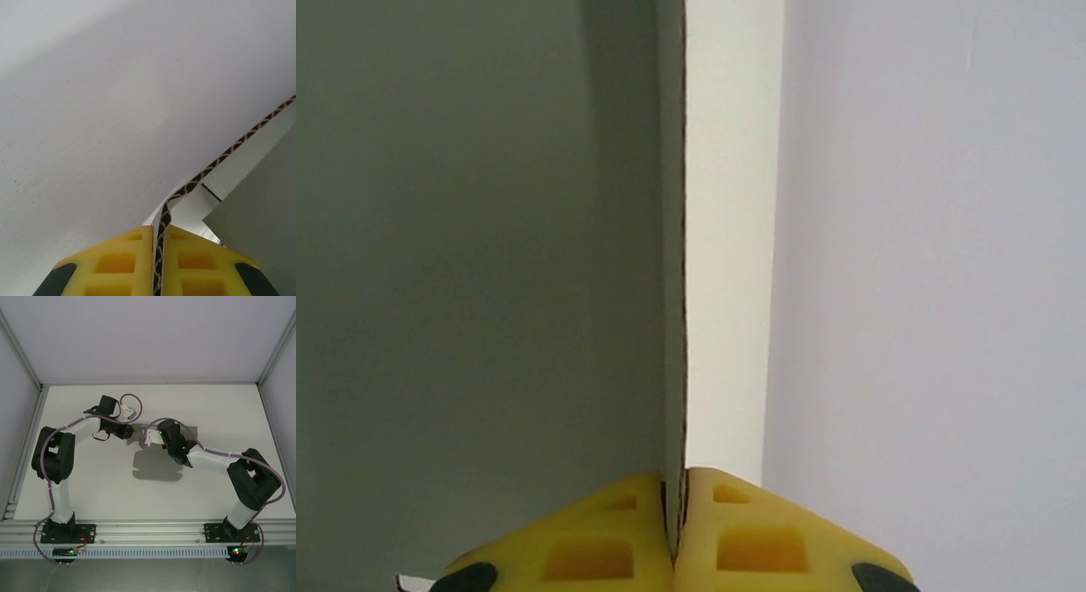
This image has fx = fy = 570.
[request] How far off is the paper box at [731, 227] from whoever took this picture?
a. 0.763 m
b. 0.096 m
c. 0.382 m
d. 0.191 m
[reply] c. 0.382 m
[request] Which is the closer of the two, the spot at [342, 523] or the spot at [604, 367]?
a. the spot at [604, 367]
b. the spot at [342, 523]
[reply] a. the spot at [604, 367]
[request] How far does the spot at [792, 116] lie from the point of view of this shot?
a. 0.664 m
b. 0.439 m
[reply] b. 0.439 m
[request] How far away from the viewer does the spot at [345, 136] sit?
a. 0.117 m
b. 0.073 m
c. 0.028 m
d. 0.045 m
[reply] a. 0.117 m
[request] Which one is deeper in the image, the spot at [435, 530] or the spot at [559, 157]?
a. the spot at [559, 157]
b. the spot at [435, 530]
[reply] b. the spot at [435, 530]
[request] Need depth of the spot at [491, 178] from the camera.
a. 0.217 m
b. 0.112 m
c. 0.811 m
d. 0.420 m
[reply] b. 0.112 m
